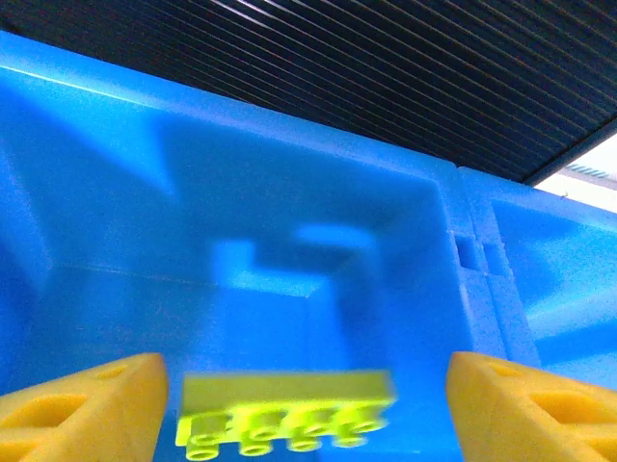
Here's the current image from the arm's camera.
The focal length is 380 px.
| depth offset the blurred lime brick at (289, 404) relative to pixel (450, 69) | -5.5 centimeters |
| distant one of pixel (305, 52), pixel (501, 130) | pixel (501, 130) |
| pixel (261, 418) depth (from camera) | 9.2 centimeters |
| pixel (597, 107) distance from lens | 15.4 centimeters |
